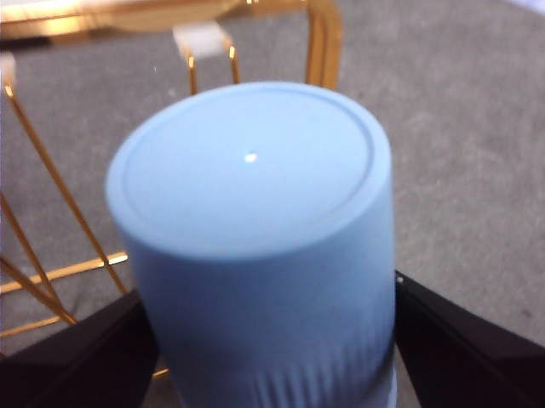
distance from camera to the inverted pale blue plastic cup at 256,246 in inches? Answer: Looks like 2.7in.
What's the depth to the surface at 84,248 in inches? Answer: 10.4in.
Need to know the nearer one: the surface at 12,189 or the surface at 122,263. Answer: The closer one is the surface at 122,263.
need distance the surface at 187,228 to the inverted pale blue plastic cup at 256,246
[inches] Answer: 0.5in
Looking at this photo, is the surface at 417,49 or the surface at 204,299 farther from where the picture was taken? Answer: The surface at 417,49 is further away.
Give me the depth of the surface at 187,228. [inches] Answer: I'd say 2.8in.
